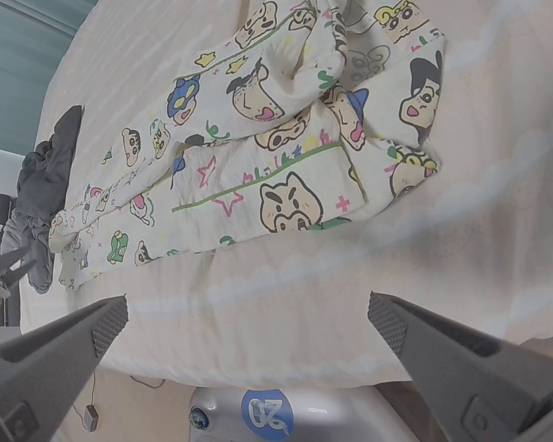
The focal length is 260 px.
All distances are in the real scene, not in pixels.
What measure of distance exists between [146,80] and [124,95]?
0.252ft

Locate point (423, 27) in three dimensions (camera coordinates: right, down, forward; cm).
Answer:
(10.6, -12.4, 13.4)

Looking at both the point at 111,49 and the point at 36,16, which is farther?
the point at 36,16

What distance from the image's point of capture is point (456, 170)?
133mm

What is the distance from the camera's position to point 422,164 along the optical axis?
5.04 inches

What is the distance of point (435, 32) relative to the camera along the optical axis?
12.9cm

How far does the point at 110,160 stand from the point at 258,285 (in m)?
0.289

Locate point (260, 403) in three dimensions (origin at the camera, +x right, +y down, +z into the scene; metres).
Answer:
(-0.017, 0.300, 0.389)

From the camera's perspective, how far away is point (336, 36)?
0.124 m

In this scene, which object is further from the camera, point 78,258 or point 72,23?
point 72,23

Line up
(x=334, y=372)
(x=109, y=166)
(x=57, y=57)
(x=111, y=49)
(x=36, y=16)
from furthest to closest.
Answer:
1. (x=57, y=57)
2. (x=36, y=16)
3. (x=111, y=49)
4. (x=109, y=166)
5. (x=334, y=372)

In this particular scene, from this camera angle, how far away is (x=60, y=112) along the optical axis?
2.239 feet

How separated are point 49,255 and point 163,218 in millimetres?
493

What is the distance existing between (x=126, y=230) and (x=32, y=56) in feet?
6.404

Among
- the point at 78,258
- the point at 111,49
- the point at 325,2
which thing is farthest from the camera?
the point at 111,49

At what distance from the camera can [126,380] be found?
103.7 centimetres

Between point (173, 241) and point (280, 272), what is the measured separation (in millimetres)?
113

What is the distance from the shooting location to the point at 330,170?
0.143 m

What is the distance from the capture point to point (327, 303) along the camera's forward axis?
0.173 m

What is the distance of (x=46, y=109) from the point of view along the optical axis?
0.924 metres

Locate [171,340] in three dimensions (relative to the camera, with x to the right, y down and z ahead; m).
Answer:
(-0.103, 0.127, 0.248)

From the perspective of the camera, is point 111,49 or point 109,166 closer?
point 109,166

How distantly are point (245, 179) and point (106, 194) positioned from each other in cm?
22.7
